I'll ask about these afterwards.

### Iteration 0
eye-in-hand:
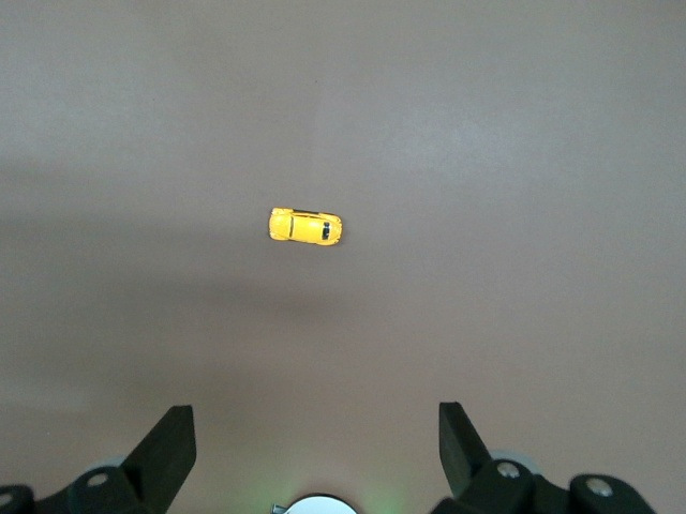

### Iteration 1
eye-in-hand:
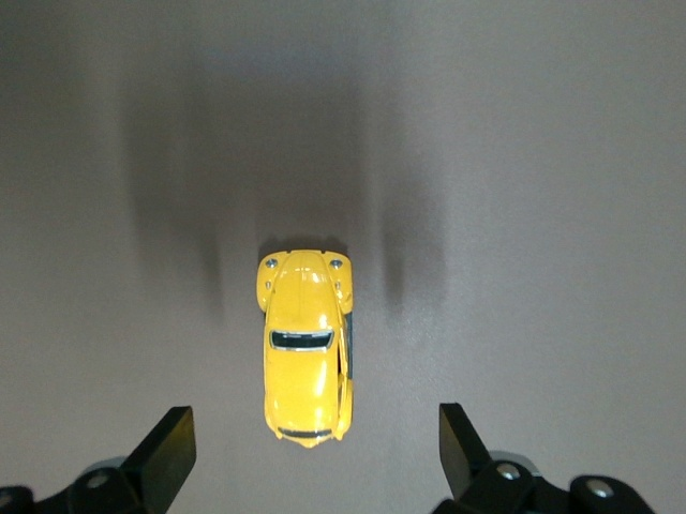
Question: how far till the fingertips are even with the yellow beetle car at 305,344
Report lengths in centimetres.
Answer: 1.7 cm

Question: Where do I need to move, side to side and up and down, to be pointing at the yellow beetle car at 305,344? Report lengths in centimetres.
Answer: left: 0.6 cm and up: 2.1 cm

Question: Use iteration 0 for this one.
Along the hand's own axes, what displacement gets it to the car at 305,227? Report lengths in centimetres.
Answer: left: 4.0 cm, up: 5.5 cm and forward: 42.3 cm

